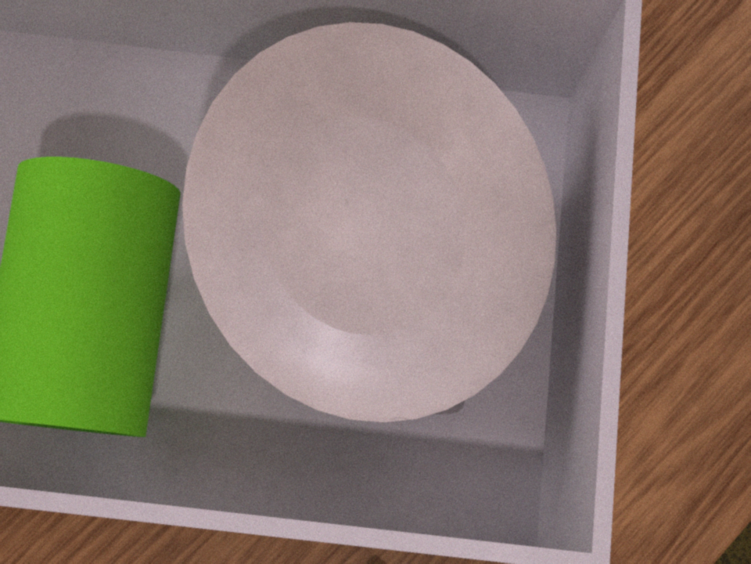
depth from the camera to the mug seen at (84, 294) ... 44.4 centimetres.
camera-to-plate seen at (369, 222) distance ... 46.3 centimetres.
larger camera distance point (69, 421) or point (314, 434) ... Point (314, 434).
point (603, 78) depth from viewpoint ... 50.4 centimetres.
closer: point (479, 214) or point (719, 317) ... Point (479, 214).
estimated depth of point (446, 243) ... 47.6 centimetres.
